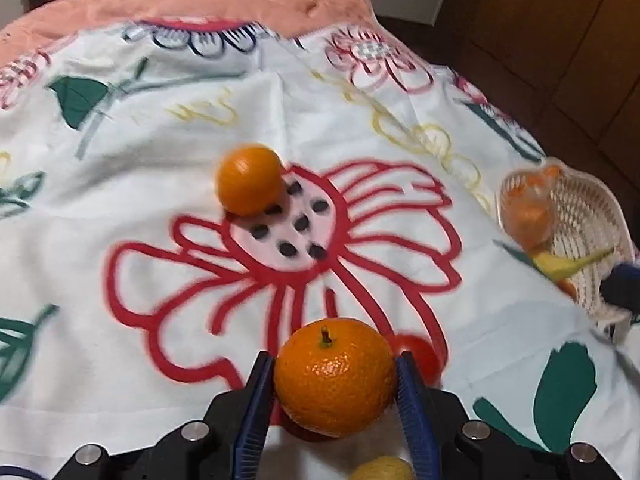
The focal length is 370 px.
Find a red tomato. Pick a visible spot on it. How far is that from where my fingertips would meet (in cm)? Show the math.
Where the fingertips would meet: pixel (331, 365), depth ≈ 13.1 cm
Red tomato: pixel (427, 359), depth ≈ 15.6 cm
Ahead = object depth - fingertip depth = 15.6 - 13.1 = 2.5 cm
Right of the fingertips ≈ 4.2 cm
Down from the fingertips ≈ 0.5 cm
Total distance = sqrt(ahead^2 + right^2 + down^2) = sqrt(2.5^2 + 4.2^2 + 0.5^2) = 4.9 cm
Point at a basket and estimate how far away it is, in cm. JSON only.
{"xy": [590, 220], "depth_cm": 35.3}
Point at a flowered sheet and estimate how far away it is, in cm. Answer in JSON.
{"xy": [59, 287], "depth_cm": 13.0}
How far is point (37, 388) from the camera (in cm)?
9.8
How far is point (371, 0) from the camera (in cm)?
257.3
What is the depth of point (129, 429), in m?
0.104
